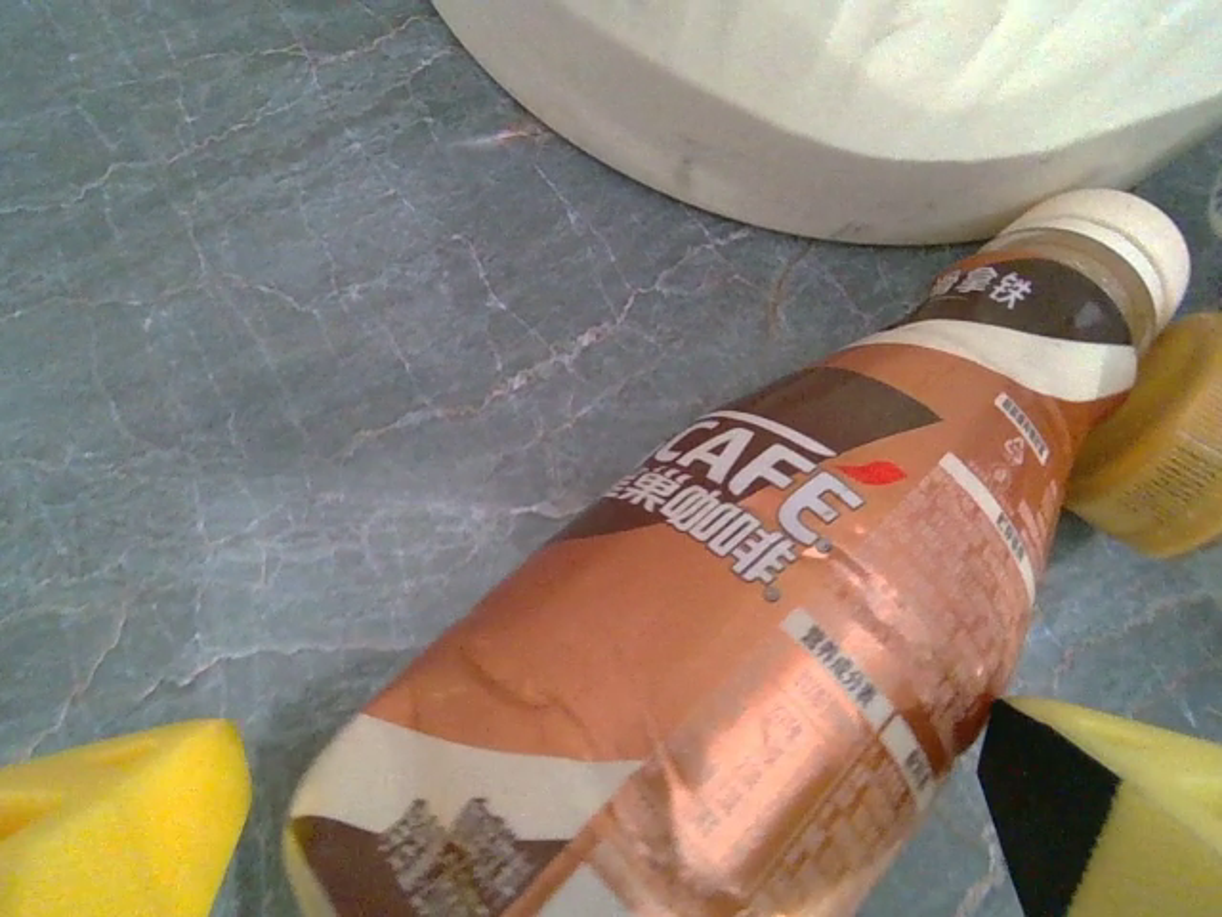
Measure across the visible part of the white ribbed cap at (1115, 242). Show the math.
True span: about 2.7 cm
Opposite edges: (1046, 201), (1186, 285)
Apparent span = sqrt((1186 - 1046)^2 + (285 - 201)^2) = 163 px
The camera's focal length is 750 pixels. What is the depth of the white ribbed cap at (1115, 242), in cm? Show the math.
Distance = focal length * true span / apparent span = 750 * 2.7 / 163 = 12.4 cm
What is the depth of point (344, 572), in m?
0.133
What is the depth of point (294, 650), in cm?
12.9
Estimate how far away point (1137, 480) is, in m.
0.117
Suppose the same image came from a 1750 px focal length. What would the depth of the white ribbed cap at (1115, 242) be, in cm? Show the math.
Distance = focal length * true span / apparent span = 1750 * 2.7 / 163 = 29.0 cm
